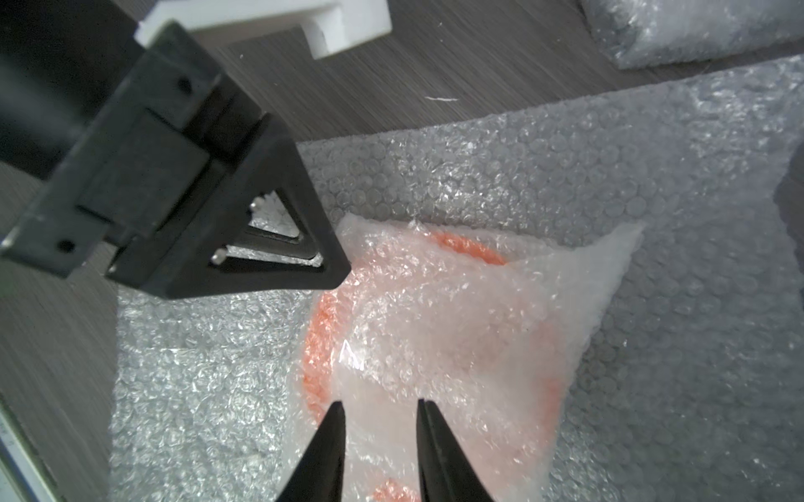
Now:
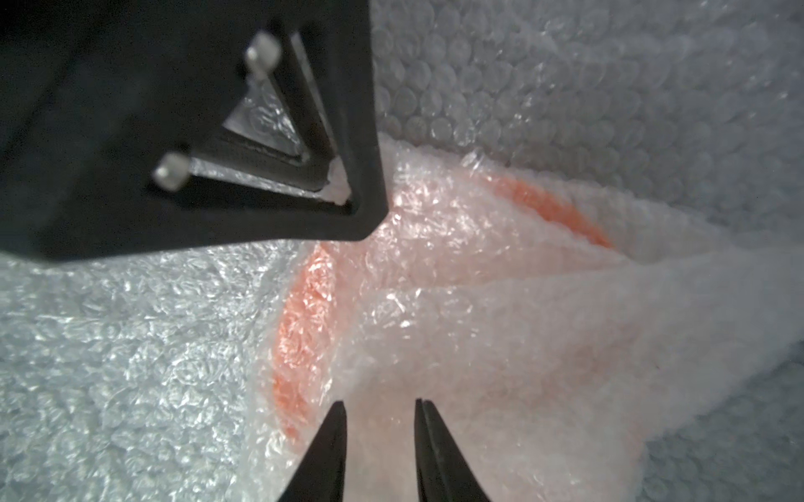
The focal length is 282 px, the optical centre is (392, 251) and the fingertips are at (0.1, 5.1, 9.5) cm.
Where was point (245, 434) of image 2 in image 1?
[285, 428]
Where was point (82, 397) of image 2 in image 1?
[181, 404]
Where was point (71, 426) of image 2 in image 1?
[174, 424]
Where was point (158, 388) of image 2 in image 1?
[228, 394]
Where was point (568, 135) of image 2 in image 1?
[479, 202]
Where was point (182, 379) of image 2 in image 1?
[243, 387]
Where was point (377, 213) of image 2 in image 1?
[342, 269]
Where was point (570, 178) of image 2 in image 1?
[477, 227]
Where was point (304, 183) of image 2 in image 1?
[301, 254]
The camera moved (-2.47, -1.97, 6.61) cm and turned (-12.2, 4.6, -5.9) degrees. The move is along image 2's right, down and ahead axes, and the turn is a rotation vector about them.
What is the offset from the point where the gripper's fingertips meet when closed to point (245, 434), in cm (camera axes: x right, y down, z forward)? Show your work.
Match in image 1: (285, 428)
Lens distortion: small
With the camera's turn undone = (285, 428) rotated by (12.2, -4.6, 5.9) degrees = (256, 346)
Disparity in y = 346 − 434 = -88 px
Pixels from centre = 346 − 251 = 95 px
Depth = (focal length × move down − pixels from centre × move ahead) / disparity = (282 × (-1.97) − 95 × 6.61) / (-88) = (-555.54 − 627.95) / (-88) = -1183.49 / (-88) = 13.4 cm
Right of the camera ≈ -7.0 cm
Down from the camera ≈ 8.1 cm
Offset = (right, down, depth) − fingertips = (-7.0, 8.1, 13.4) − (0.1, 5.1, 9.5) = (-7.1, 3.0, 3.9) cm
Would closing now pinch that exact spot? no
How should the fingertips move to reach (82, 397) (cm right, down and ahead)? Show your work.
Match in image 1: (181, 404)
Lens distortion: small
With the camera's turn undone = (181, 404) rotated by (12.2, -4.6, 5.9) degrees = (151, 318)
Disparity in y = 318 − 397 = -79 px
Pixels from centre = 318 − 251 = 67 px
Depth = (focal length × move down − pixels from centre × move ahead) / disparity = (282 × (-1.97) − 67 × 6.61) / (-79) = (-555.54 − 442.87) / (-79) = -998.41 / (-79) = 12.6 cm
Right of the camera ≈ -13.9 cm
Down from the camera ≈ 6.1 cm
Offset = (right, down, depth) − fingertips = (-13.9, 6.1, 12.6) − (0.1, 5.1, 9.5) = (-14.0, 1.0, 3.1) cm
Would closing now pinch that exact spot? no
